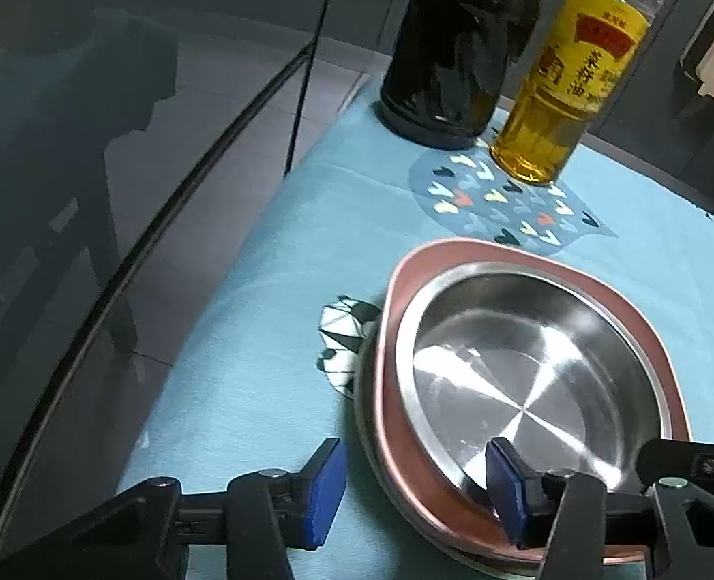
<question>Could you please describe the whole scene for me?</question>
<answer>A shiny metal bowl sits inside a pinkish one on a table covered with a light blue cloth. Behind them stand a dark bottle and a bottle of golden liquid with a yellow label. Two dark gripper jaws with blue pads reach in from the bottom, and a dark glossy surface is on the left.</answer>
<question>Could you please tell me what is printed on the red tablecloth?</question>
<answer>The tablecloth is actually light blue, and it has a printed patch with small, colorful heart-like shapes.</answer>
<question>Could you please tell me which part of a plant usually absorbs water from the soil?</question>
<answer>The roots usually absorb water from the soil.</answer>
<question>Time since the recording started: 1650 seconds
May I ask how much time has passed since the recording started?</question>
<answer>It has been 1650 seconds since the recording started.</answer>
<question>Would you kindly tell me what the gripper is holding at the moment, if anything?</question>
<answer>The gripper's jaws are apart and do not appear to be holding anything.</answer>
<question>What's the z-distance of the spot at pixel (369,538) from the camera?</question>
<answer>From where the picture was taken, the spot at pixel (369,538) is about 16.2 centimeters away.</answer>
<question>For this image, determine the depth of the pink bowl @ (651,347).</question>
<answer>The pink bowl @ (651,347) has a depth from the camera of 19.6 centimeters.</answer>
